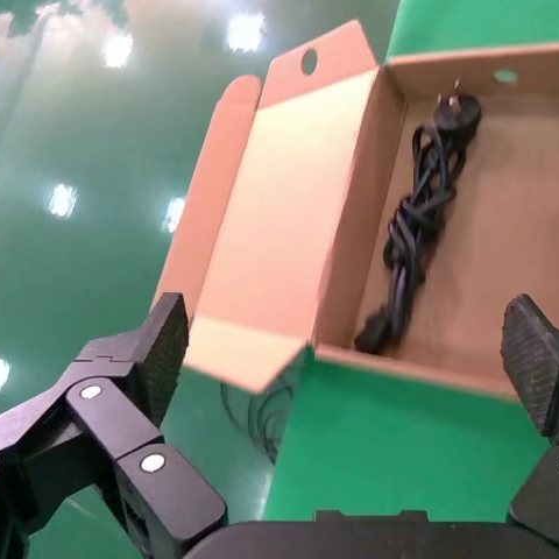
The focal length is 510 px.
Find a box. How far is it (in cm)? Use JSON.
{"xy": [301, 183], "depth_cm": 45.3}
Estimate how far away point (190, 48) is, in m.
0.604
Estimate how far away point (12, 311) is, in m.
0.625
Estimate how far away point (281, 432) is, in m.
0.423
